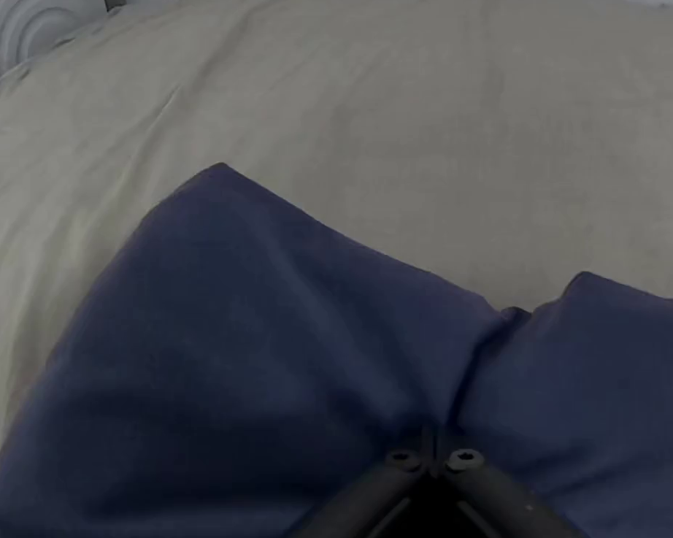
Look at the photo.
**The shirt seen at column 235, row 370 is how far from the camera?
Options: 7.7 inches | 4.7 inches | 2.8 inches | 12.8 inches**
4.7 inches

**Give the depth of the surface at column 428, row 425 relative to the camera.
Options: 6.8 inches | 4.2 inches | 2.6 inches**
4.2 inches

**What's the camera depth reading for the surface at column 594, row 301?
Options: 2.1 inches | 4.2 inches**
4.2 inches

